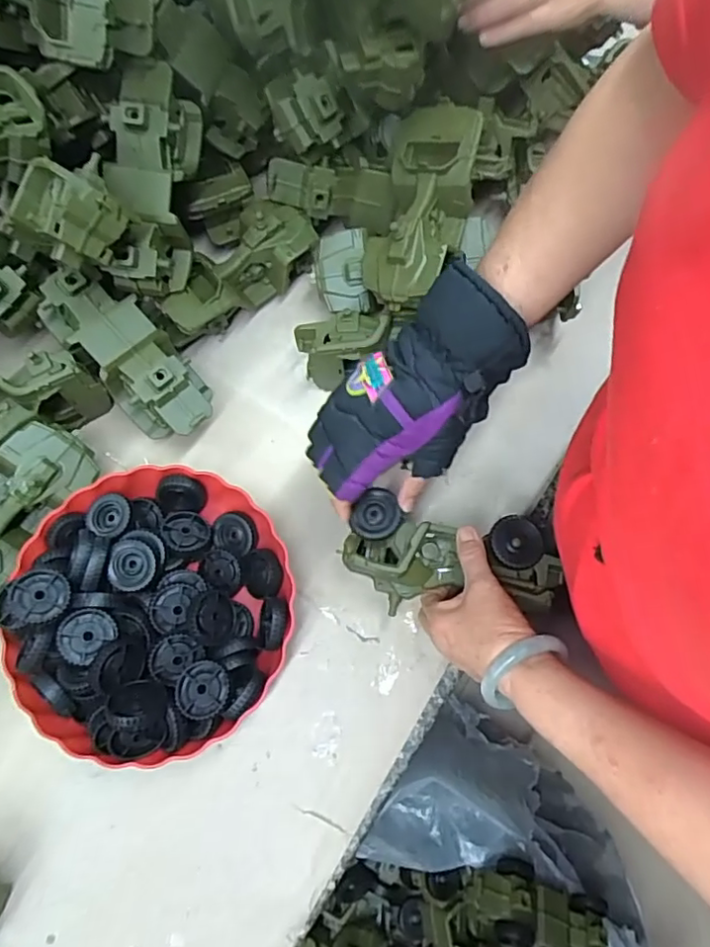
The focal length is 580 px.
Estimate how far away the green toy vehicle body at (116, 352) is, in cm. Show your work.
Opposite edges: (53, 273), (196, 429)
True size ≈ 19.7 cm
Size in the image = √((196 − 53)² + (429 − 273)²) = 212 px
Depth = focal length × true size / size in the image = 580 × 19.7 / 212 = 53.9 cm
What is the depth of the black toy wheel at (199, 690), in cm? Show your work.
Opposite edges: (202, 660), (202, 720)
True size ≈ 4.8 cm
Size in the image = 720 − 660 = 60 px
Depth = focal length × true size / size in the image = 580 × 4.8 / 60 = 46.4 cm
